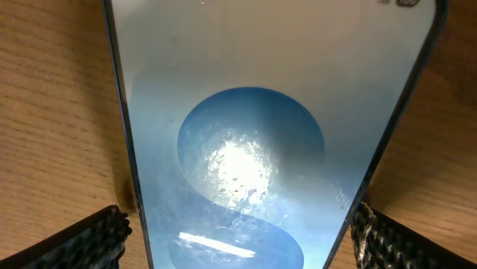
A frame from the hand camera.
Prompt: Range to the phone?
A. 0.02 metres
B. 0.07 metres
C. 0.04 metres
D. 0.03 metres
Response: B.

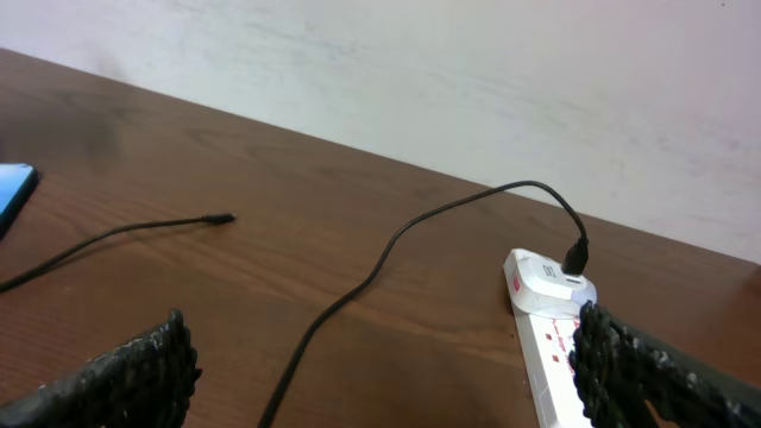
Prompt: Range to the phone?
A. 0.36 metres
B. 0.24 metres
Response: A.

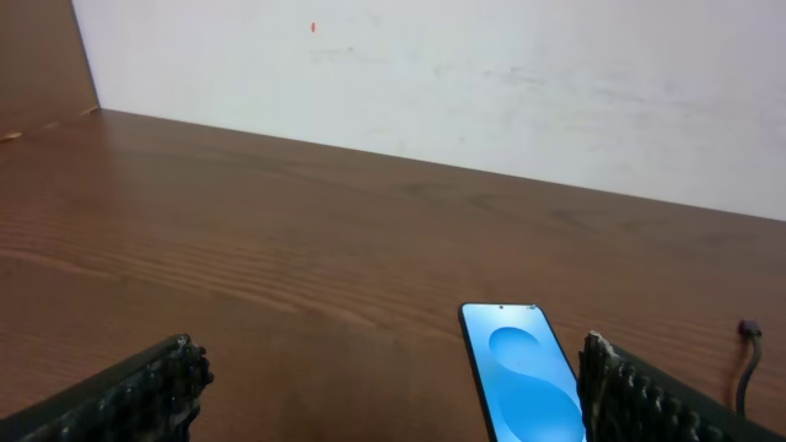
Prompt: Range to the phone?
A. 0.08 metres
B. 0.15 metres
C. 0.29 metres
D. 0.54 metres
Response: C.

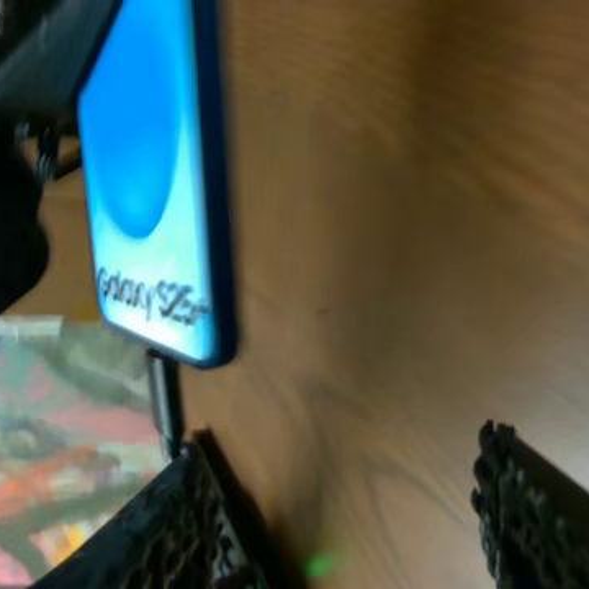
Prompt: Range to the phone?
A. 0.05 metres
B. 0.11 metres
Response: B.

